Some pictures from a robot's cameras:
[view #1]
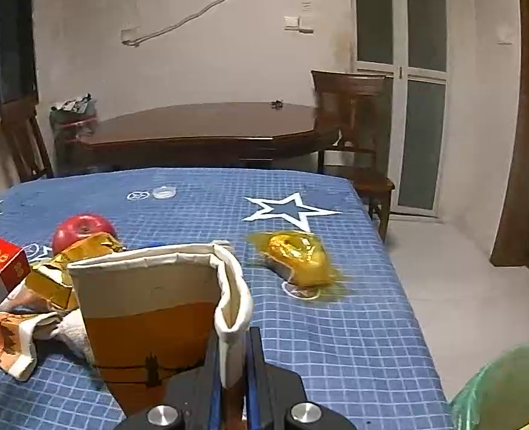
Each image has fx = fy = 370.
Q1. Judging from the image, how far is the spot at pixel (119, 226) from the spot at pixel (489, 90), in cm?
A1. 215.3 cm

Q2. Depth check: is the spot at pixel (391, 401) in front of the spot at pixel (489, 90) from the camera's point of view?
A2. yes

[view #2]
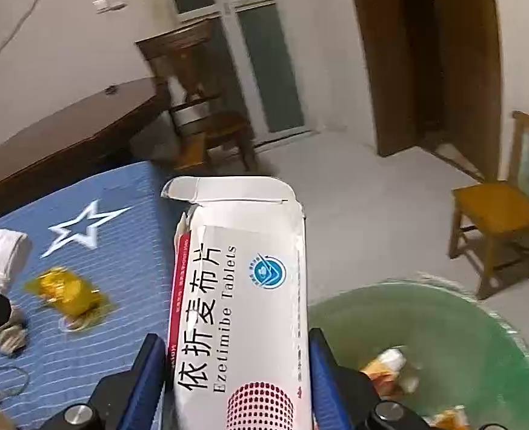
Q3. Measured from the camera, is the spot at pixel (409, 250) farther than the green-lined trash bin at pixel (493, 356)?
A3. yes

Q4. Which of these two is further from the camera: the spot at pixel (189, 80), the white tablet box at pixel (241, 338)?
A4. the spot at pixel (189, 80)

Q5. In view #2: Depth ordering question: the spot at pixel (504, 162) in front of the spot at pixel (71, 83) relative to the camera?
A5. yes

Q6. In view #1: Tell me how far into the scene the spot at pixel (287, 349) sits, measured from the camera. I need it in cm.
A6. 29.3 cm

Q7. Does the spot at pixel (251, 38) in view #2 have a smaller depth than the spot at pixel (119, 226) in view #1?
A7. no

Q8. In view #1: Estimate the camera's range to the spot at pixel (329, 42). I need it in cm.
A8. 200.1 cm

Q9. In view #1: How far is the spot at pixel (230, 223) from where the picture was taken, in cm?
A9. 52.7 cm

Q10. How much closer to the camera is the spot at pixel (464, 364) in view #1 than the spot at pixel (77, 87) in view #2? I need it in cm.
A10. 71.6 cm

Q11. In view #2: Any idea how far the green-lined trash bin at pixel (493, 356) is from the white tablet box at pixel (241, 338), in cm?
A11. 24.4 cm

